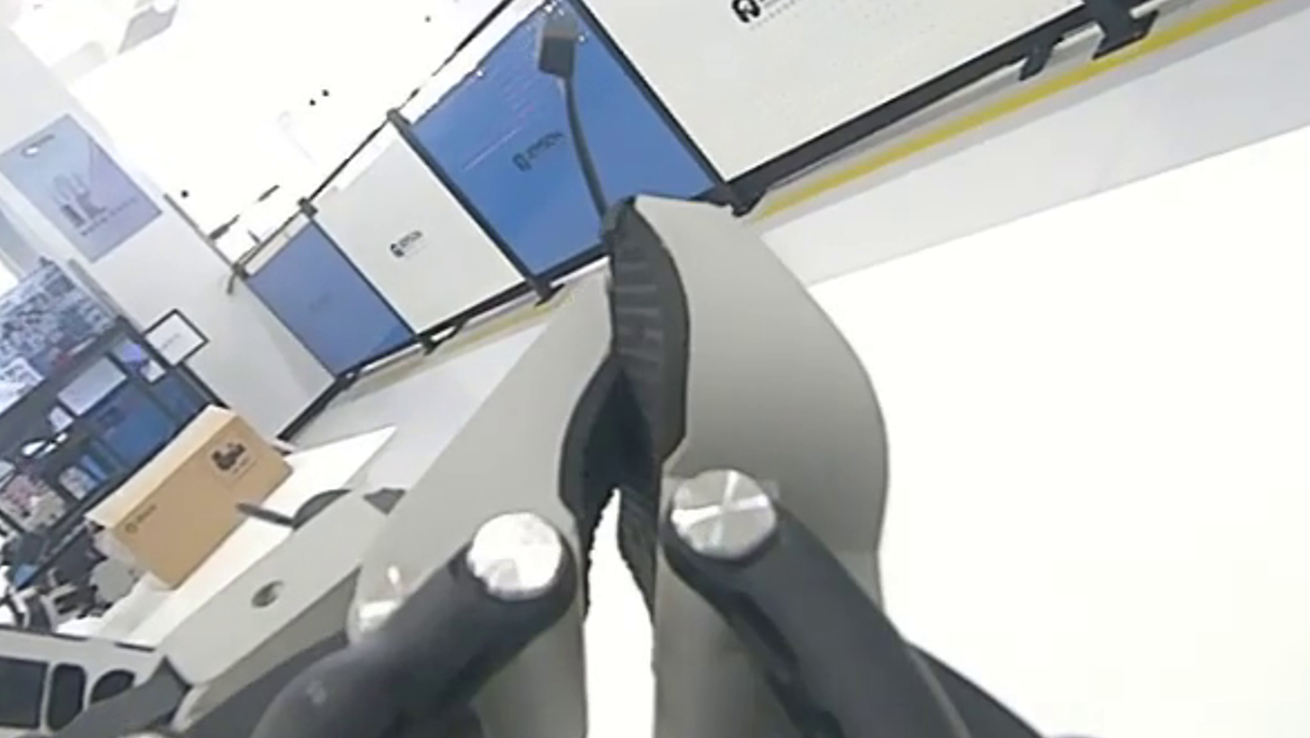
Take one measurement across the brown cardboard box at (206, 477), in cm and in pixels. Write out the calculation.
Physical size: about 27.1 cm
Endpoints: (127, 557), (255, 429)
Size in pixels = sqrt((255 - 127)^2 + (557 - 429)^2) = 181 px
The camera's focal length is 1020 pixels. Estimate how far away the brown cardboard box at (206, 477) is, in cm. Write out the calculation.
Distance from the camera = focal length * physical size / size in pixels = 1020 * 27.1 / 181 = 152.7 cm
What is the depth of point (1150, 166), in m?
1.761
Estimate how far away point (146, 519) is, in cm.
156.5
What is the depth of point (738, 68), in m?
2.863
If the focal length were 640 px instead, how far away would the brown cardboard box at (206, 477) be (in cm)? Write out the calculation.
Distance from the camera = focal length * physical size / size in pixels = 640 * 27.1 / 181 = 95.8 cm
